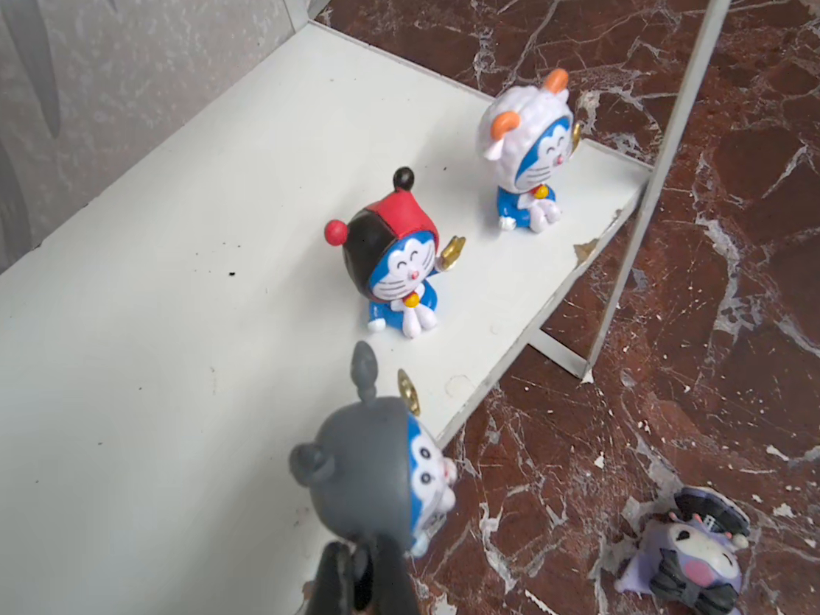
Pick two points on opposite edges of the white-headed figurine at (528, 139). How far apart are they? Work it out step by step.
Physical size ≈ 4.7 cm
Opposite edges: (519, 86), (545, 226)
Apparent size = sqrt((545 - 519)^2 + (226 - 86)^2) = 142 px
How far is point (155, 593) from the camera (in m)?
0.14
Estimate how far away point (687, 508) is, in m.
0.25
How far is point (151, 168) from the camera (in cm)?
24.5
